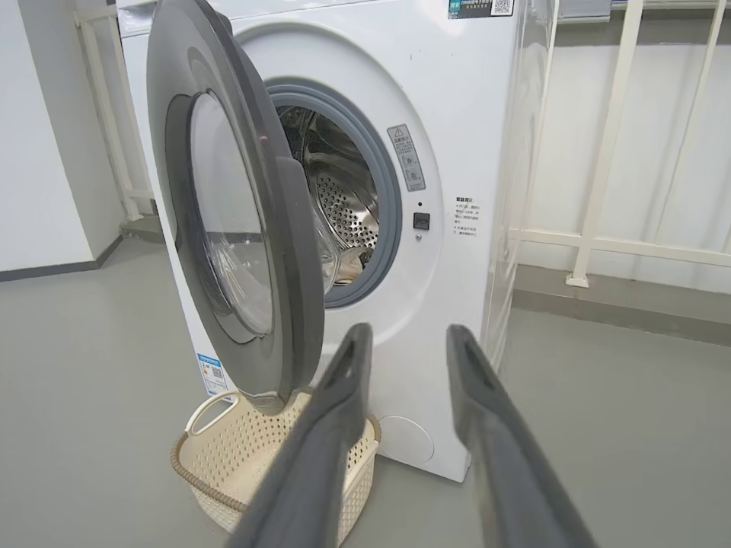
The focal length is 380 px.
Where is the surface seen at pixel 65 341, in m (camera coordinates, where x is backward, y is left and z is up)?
(-1.098, 0.842, -0.190)

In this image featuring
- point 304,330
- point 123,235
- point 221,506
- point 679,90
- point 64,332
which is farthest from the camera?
point 123,235

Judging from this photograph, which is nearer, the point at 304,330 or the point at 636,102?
the point at 304,330

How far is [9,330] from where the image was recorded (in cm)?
116.5

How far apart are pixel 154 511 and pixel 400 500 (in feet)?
1.27

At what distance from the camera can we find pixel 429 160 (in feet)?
1.43

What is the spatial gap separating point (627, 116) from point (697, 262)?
453mm

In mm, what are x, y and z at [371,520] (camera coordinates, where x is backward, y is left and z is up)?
(-559, -10, -371)

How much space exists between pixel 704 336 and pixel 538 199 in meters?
0.61

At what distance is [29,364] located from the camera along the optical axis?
1.00 meters

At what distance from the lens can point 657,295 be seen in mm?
1074

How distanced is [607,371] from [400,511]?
623 millimetres

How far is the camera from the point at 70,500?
0.63 meters

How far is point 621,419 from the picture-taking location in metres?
0.71

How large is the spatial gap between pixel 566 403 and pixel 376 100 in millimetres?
721

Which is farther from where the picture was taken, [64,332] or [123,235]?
[123,235]

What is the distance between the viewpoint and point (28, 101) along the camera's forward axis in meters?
1.36

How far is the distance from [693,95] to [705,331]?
65.0 cm

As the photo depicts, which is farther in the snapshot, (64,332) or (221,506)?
(64,332)

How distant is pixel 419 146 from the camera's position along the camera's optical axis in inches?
17.12

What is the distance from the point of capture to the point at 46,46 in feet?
4.55

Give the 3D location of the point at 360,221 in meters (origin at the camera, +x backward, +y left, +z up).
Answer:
(-0.845, 0.011, 0.119)

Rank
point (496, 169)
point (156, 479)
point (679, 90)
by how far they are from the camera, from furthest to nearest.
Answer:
point (679, 90) → point (156, 479) → point (496, 169)
